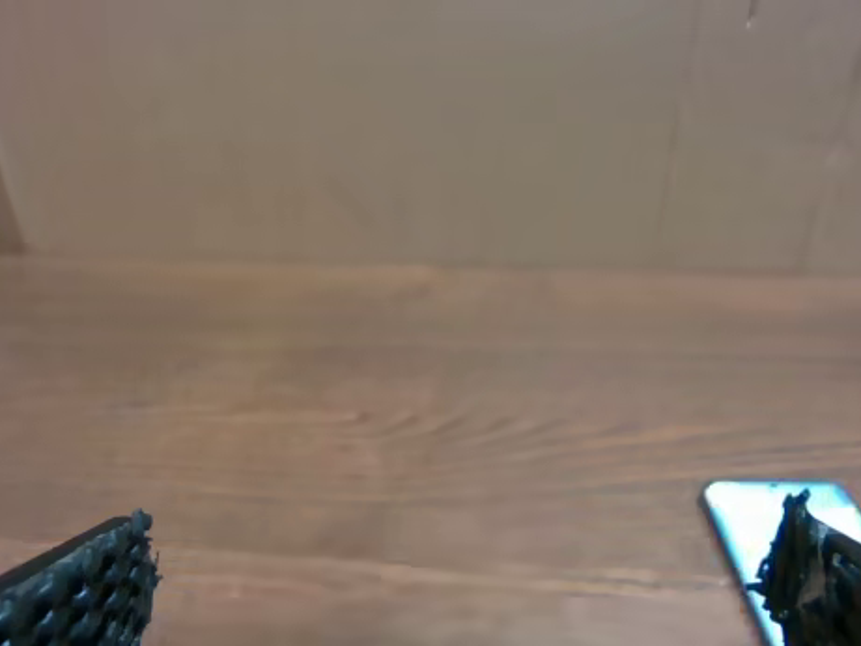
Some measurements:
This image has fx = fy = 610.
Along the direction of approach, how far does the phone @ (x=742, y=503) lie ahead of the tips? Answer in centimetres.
Roughly 18.1 cm.
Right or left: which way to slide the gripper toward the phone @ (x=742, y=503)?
Right.
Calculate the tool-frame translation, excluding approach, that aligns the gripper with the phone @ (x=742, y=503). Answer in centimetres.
16.1 cm to the right, 15.0 cm down.
